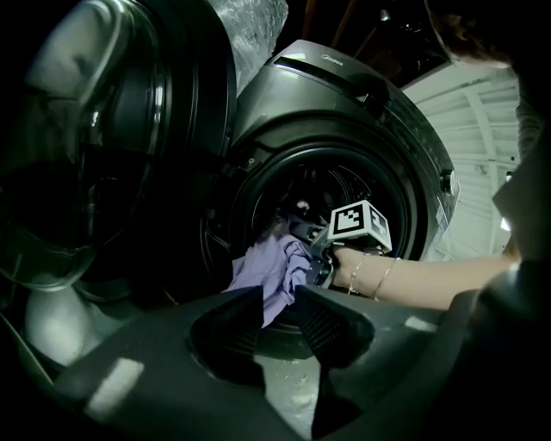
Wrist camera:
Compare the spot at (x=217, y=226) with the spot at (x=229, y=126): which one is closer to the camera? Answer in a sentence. From the camera's viewpoint, the closer of the spot at (x=217, y=226) and the spot at (x=229, y=126) is the spot at (x=229, y=126).
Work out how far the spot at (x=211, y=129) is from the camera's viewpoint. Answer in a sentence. The spot at (x=211, y=129) sits 5.0 in from the camera.
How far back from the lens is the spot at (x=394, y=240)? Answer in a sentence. Looking through the camera, the spot at (x=394, y=240) is about 9.0 in away.
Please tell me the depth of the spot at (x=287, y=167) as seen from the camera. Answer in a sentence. The depth of the spot at (x=287, y=167) is 8.1 in.
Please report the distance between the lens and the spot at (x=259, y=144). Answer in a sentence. From where the picture was taken, the spot at (x=259, y=144) is about 7.7 in away.
